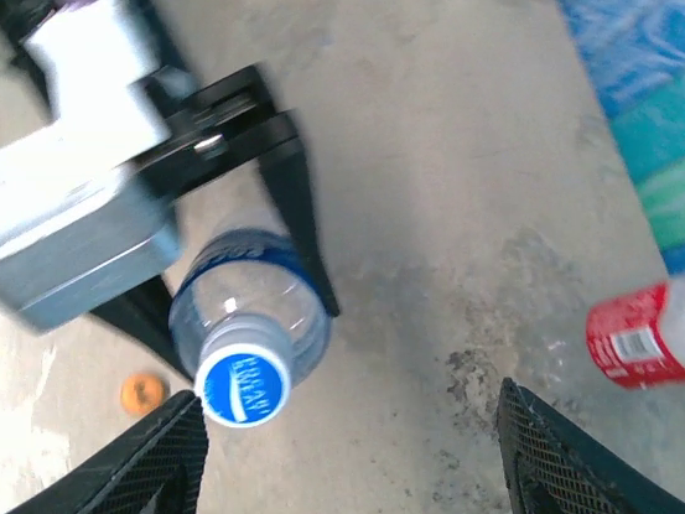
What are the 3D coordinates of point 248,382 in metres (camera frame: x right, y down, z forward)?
(-0.029, 0.039, 0.150)

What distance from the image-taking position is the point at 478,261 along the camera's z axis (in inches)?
19.62

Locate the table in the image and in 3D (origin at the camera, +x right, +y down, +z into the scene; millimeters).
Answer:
[418,250], at (75, -6, 480)

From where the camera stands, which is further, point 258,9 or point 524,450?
point 258,9

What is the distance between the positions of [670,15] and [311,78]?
1.452 feet

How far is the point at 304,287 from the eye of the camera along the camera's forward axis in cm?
19.0

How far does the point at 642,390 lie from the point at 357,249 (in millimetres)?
341

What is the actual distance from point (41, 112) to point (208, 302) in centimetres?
33.5

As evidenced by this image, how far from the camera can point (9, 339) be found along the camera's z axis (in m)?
0.35

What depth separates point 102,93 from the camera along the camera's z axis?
0.10 meters

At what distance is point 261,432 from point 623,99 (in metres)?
0.61

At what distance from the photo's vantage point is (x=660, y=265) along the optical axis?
1.908 feet

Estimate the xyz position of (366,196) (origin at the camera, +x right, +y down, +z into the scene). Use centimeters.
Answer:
(2.3, -6.0, 48.2)

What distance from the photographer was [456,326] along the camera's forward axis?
46.6 centimetres

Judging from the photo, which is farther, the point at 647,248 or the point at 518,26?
the point at 518,26

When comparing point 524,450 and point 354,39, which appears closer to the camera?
point 524,450

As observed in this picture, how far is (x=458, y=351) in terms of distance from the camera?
0.46m

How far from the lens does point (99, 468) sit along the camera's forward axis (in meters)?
0.06
